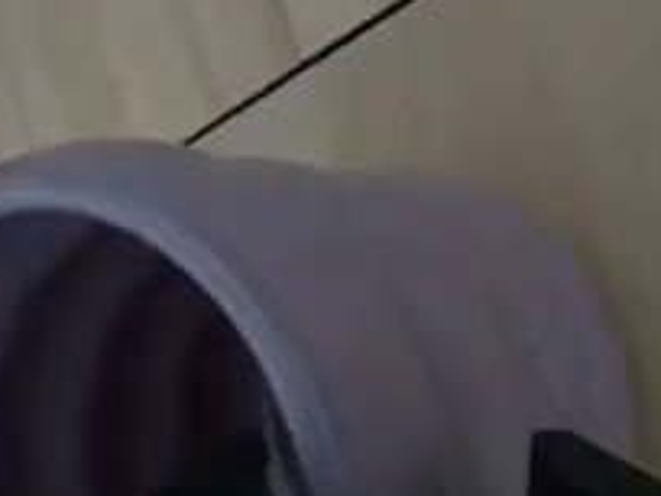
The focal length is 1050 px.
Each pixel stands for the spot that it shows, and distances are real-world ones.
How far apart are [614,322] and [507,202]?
2.9cm

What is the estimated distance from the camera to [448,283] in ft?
0.440

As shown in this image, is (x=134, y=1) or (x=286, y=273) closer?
(x=286, y=273)

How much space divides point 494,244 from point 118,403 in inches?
2.45

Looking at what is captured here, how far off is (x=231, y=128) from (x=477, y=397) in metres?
0.118

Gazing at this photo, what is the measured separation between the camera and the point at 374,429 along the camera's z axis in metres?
0.105

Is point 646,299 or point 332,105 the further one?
point 332,105

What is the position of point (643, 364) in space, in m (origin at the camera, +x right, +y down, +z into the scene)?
(0.055, 0.021, 0.184)

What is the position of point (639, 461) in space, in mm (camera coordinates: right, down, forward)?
(55, 38, 184)

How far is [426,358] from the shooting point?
0.390ft

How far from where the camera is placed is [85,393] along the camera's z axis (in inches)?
6.17

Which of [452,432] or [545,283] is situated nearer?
[452,432]

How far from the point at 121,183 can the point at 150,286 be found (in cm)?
4.3

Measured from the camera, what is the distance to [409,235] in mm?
136

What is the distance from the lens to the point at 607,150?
18.9 cm

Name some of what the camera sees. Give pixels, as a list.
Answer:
- lilac mug [218, 387]

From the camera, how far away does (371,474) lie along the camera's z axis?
0.337 ft

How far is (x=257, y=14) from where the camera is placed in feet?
0.890
